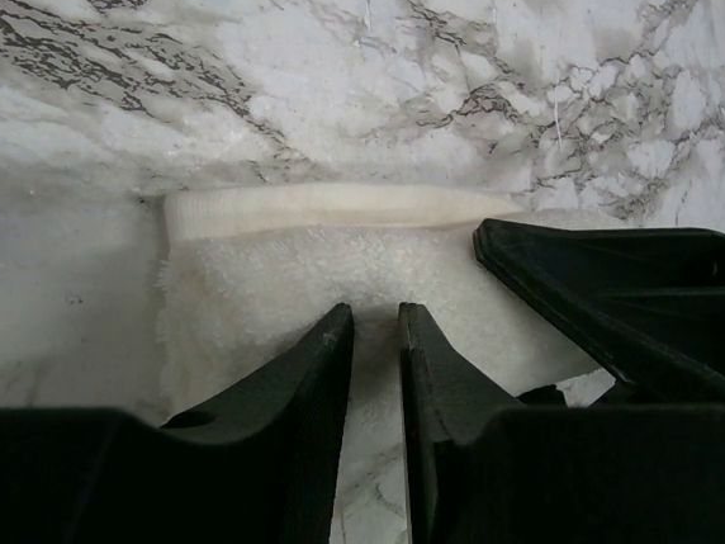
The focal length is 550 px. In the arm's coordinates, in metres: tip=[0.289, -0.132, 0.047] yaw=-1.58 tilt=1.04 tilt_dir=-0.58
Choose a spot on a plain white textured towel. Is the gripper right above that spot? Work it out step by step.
Plain white textured towel: pixel (289, 249)
Where the gripper would land: (373, 314)
Gap right in the picture ≈ -0.019 m
Gap up in the picture ≈ 0.018 m
Picture right, in the arm's axes = (cos(yaw), sin(yaw)) = (cos(-1.58), sin(-1.58)) = (-0.009, -1.000)
Picture up, in the arm's axes = (-sin(yaw), cos(yaw)) = (1.000, -0.009)
Move = gap right * picture right + gap up * picture up = -0.019 * (-0.009, -1.000) + 0.018 * (1.000, -0.009) = (0.018, 0.019) m
New position = tip + move = (0.289, -0.132) + (0.018, 0.019) = (0.307, -0.113) m
Length of the move = sqrt(0.018^2 + 0.019^2) = 0.026 m
Lined up (within 0.02 m)? 0.026 >= 0.02, so no
